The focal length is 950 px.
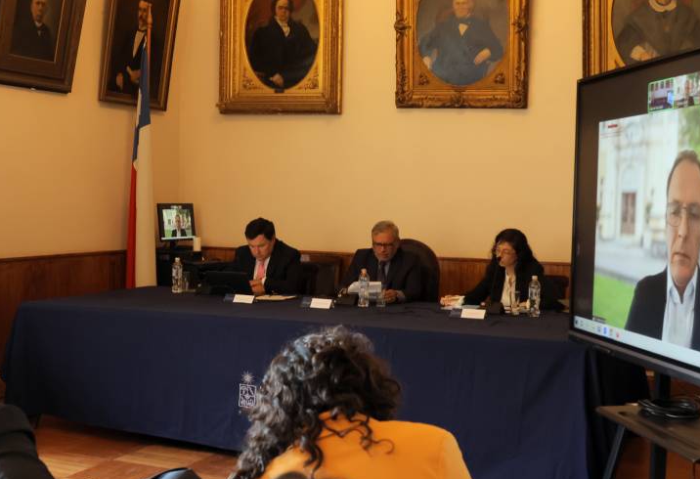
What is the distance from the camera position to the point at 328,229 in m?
8.58

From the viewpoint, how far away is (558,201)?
7842 millimetres

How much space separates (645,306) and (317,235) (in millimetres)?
4916

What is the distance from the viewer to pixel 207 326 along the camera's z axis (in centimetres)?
568

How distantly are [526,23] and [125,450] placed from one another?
456 cm

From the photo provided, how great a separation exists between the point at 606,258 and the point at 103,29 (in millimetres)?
5200

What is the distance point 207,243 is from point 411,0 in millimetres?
2969

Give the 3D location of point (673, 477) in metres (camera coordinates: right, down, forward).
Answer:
(1.71, 1.26, 5.17)

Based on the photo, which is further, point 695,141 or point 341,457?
point 695,141

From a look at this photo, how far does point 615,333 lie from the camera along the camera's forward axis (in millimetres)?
4222

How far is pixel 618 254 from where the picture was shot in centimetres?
419

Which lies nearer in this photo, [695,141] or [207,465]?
[695,141]

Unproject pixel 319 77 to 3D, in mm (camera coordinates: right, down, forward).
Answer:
(-274, -1440, 8425)

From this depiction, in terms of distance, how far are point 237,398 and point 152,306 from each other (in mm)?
896

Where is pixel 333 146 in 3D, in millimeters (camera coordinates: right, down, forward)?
(-145, -837, 8509)

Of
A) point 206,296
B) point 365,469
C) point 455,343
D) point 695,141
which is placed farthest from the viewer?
point 206,296

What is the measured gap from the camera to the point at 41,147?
7.43 m

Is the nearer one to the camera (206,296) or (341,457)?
(341,457)

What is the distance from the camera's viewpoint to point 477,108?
801 centimetres

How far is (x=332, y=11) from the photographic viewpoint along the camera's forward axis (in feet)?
27.3

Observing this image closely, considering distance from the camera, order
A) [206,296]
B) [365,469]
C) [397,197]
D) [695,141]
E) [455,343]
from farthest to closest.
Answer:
[397,197] > [206,296] > [455,343] > [695,141] > [365,469]

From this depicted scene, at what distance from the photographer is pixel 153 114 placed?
868cm

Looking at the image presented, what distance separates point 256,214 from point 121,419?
3234 mm
